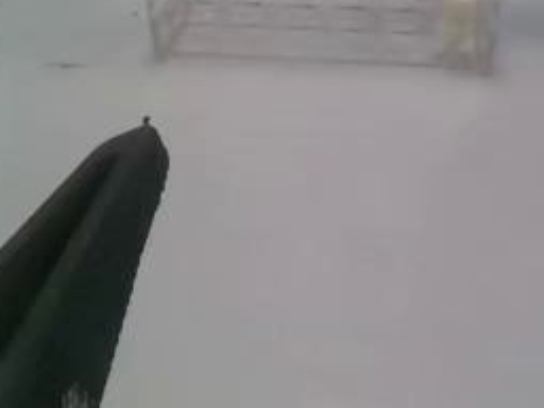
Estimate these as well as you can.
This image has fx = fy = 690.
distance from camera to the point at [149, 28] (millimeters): 534
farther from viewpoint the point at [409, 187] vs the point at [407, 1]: point at [407, 1]
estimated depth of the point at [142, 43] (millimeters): 517
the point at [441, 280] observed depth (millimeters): 324
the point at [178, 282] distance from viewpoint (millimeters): 336
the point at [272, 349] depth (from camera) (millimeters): 302
